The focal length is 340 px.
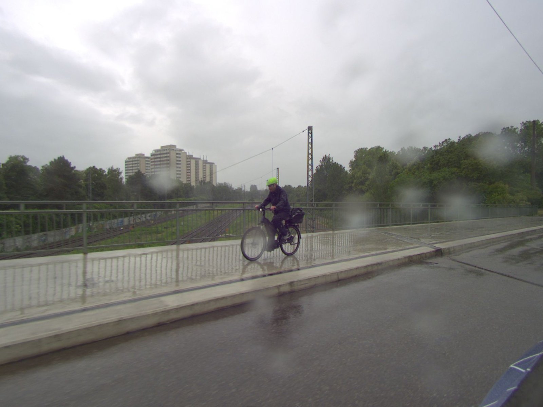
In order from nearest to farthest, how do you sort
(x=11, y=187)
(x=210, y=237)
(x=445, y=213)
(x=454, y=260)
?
(x=454, y=260) → (x=210, y=237) → (x=445, y=213) → (x=11, y=187)

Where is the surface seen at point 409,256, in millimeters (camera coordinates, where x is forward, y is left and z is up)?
(8660, -3437, -1263)

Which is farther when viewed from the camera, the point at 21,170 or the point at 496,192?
the point at 21,170

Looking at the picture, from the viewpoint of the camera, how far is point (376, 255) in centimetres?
826

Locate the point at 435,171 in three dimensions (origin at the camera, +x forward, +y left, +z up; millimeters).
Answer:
(54671, -25763, 4888)

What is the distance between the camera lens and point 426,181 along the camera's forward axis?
49.5 m

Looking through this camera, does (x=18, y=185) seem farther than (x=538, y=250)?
Yes

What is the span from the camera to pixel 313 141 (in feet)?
95.7

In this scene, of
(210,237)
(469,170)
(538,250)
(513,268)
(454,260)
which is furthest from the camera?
(469,170)

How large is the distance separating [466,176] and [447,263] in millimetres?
47288

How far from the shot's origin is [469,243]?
11.6 m

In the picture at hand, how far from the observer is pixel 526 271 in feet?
25.0

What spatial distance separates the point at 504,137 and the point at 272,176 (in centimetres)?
8654

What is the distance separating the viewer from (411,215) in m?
19.1

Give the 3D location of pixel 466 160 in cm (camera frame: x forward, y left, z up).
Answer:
(4839, -2696, 574)

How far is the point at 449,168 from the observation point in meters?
48.0

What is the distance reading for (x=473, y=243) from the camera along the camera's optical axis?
11.9m

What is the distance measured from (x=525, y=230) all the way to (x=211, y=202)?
1573 centimetres

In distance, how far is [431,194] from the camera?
46.9 m

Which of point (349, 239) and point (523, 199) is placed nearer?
point (349, 239)

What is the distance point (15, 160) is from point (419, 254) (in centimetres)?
8665

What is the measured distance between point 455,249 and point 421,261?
2.74 meters

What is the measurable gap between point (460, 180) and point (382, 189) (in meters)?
22.7
